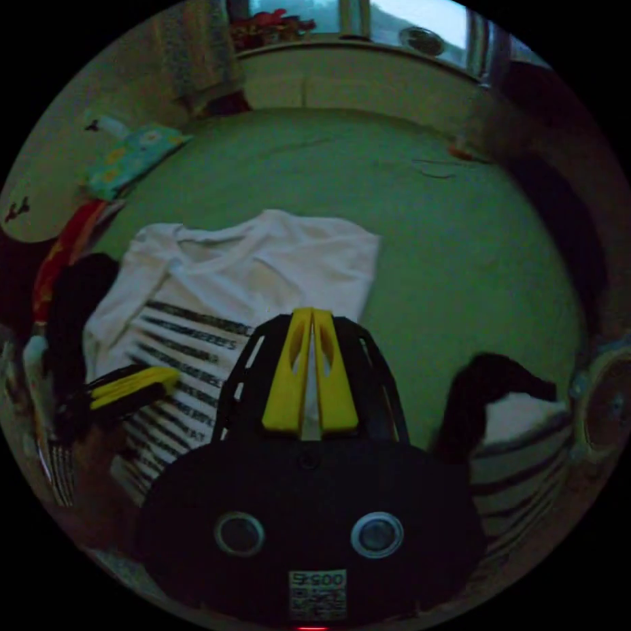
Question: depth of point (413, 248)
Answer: Around 303 mm.

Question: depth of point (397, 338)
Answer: Around 244 mm.

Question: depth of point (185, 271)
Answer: Around 284 mm.

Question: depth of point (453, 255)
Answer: Around 299 mm.

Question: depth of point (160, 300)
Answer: Around 274 mm.

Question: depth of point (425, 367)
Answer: Around 228 mm.

